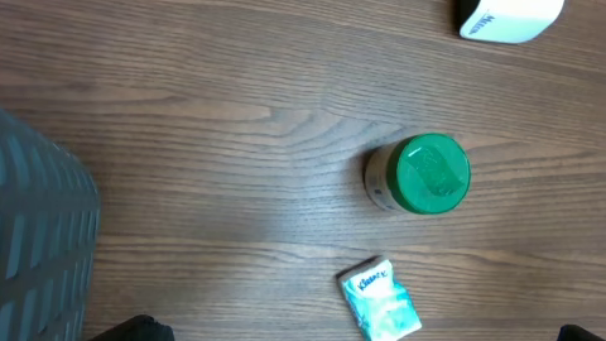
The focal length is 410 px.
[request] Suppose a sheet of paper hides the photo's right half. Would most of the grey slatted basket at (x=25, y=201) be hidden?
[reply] no
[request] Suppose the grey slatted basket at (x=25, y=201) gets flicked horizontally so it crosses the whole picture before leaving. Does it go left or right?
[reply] right
